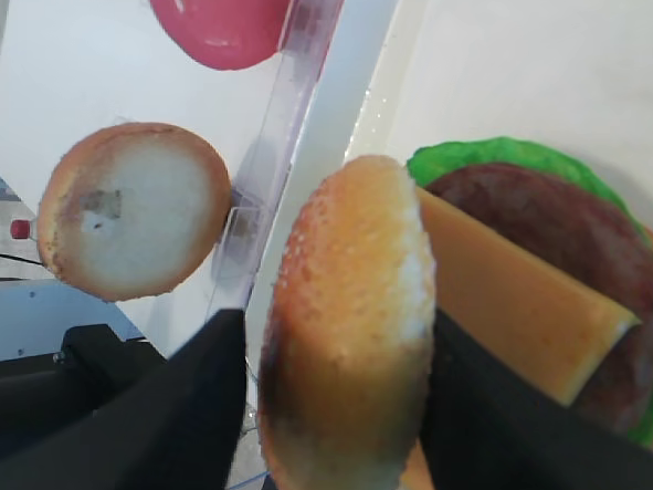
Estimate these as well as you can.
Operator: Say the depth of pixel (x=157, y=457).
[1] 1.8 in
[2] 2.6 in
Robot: 2
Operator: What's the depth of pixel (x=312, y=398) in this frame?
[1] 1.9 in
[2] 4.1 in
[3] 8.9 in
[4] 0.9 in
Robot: 2
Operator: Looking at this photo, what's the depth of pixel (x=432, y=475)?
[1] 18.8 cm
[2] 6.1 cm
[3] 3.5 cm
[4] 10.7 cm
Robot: 4
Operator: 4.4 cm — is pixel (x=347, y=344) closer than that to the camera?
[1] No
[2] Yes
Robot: 1
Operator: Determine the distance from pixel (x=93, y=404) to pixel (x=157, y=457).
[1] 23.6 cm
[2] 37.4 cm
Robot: 2
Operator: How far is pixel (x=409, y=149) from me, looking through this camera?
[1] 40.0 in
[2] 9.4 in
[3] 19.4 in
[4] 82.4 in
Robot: 2
